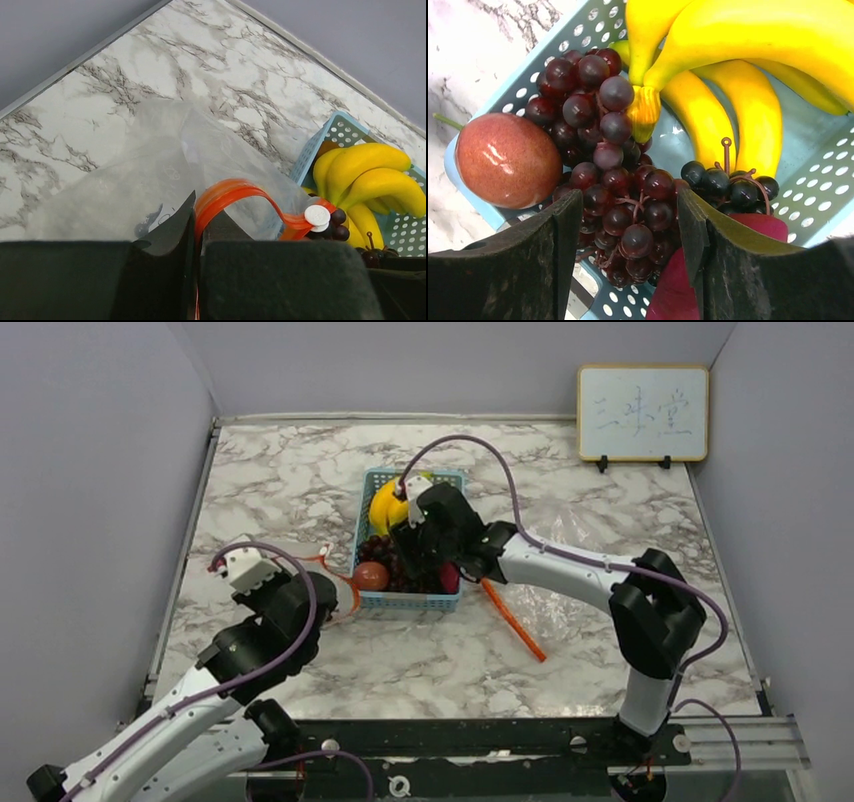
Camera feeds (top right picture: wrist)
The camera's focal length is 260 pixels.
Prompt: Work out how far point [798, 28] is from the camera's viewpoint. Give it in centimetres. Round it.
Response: 12 cm.

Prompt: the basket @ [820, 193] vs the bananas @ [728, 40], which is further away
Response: The basket.

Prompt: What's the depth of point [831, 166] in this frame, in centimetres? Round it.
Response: 20 cm.

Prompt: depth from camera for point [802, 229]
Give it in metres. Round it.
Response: 0.16 m.

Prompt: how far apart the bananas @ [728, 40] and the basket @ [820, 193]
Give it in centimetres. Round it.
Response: 12 cm.

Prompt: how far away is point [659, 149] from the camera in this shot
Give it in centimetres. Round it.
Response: 24 cm.

